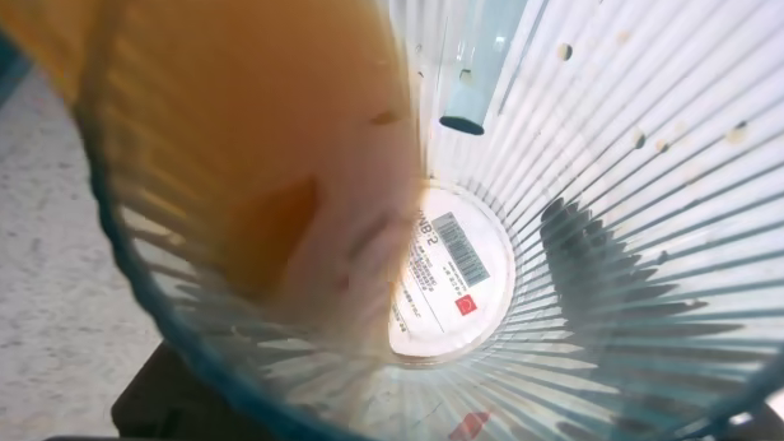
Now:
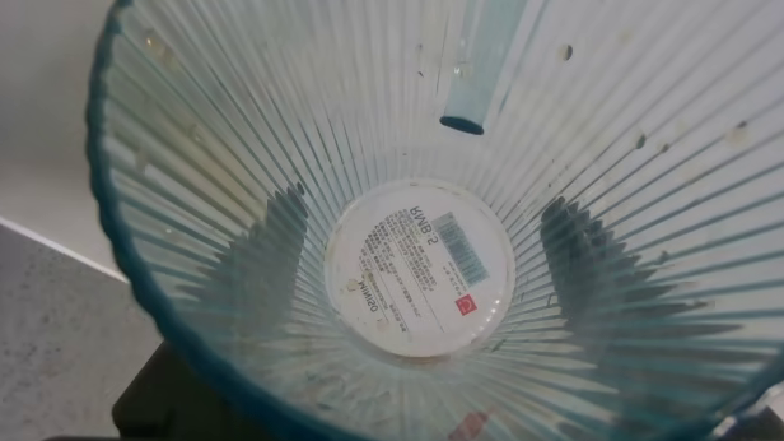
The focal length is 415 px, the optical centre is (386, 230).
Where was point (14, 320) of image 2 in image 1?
[100, 229]
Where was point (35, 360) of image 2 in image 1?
[108, 272]
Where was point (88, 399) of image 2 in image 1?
[141, 321]
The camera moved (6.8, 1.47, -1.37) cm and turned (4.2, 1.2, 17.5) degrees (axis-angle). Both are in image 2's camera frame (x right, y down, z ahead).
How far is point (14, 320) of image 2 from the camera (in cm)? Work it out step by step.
Same point in image 1: (100, 229)
Lens distortion: small
Without the rotation = (100, 229) rotated by (-4.2, -1.2, -17.5) degrees = (102, 349)
Parallax in x = 102 − 14 = 88 px
Pixels from centre = 102 − 386 = -284 px
Depth = (focal length × move right − pixels from centre × move ahead) ÷ parallax = (415 × 6.8 − (-284) × (-1.37)) ÷ 88 = (2822 − 389.08) ÷ 88 = 2432.92 ÷ 88 = 27.6 cm
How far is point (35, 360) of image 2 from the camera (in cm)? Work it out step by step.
Same point in image 1: (108, 272)
Lens distortion: small
Without the rotation = (108, 272) rotated by (-4.2, -1.2, -17.5) degrees = (121, 389)
Parallax in x = 121 − 35 = 86 px
Pixels from centre = 121 − 386 = -265 px
Depth = (focal length × move right − pixels from centre × move ahead) ÷ parallax = (415 × 6.8 − (-265) × (-1.37)) ÷ 86 = (2822 − 363.05) ÷ 86 = 2458.95 ÷ 86 = 28.6 cm
